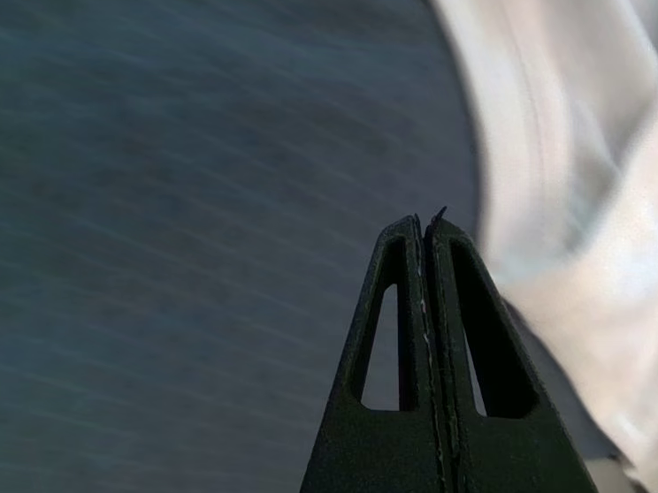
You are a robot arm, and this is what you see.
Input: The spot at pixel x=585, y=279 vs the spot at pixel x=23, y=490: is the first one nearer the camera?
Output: No
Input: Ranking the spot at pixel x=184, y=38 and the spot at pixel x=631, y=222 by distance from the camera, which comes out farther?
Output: The spot at pixel x=631, y=222 lies farther out.
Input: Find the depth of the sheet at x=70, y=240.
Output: Around 4.8 inches.
